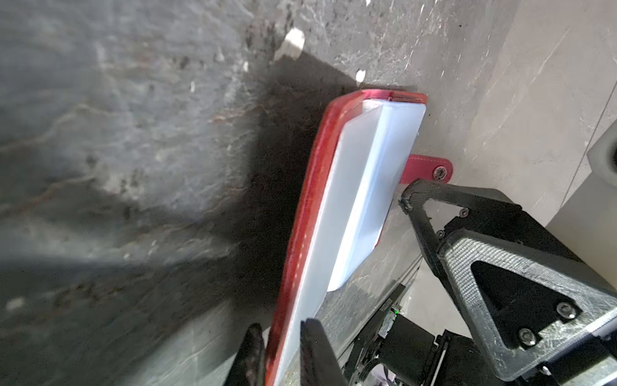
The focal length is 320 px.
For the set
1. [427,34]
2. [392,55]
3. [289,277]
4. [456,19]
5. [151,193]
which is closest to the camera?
[151,193]

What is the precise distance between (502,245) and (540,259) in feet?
0.062

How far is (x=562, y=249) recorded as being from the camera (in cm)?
18.9

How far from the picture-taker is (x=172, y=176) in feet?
0.226

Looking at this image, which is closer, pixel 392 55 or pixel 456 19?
pixel 392 55

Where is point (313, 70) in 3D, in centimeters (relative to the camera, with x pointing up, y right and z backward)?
(3.7, 0.1, -10.0)

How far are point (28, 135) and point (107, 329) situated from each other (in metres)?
0.045

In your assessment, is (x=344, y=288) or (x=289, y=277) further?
(x=344, y=288)

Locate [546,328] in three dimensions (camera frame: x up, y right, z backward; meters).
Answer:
(-0.060, 0.114, -0.171)

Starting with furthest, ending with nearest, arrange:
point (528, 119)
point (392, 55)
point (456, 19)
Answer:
1. point (528, 119)
2. point (456, 19)
3. point (392, 55)

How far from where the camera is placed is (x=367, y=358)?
1.323 ft

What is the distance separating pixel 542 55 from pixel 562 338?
0.620 m

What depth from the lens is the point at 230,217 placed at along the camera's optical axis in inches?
3.62

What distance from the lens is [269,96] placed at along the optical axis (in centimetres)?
8.6

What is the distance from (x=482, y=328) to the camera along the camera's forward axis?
0.565 ft

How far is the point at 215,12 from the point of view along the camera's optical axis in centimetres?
6.2

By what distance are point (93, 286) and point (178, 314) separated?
3.0 centimetres

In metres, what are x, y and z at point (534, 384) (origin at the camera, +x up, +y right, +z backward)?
(-0.092, 0.116, -0.187)

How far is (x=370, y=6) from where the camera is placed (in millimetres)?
115

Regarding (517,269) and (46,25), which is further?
(517,269)

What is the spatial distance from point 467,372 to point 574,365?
226mm

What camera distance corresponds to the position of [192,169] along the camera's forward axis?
73mm
